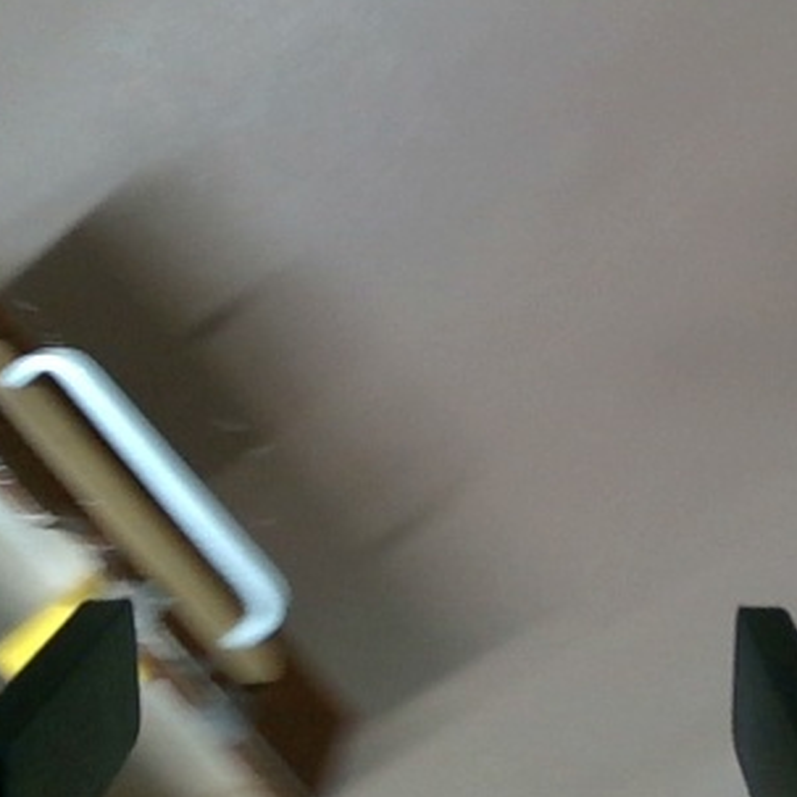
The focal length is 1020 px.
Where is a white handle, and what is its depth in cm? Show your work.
Location: (201, 516)
Endpoints: (37, 353), (269, 632)
Span in pixels = √((269 − 37)² + (632 − 353)²) = 363 px
Actual span ≈ 16.4 cm
Depth = focal length × actual span / span in pixels = 1020 × 16.4 / 363 = 46.1 cm
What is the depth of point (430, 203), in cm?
57.4
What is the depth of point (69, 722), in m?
0.127
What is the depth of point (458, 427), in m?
0.604
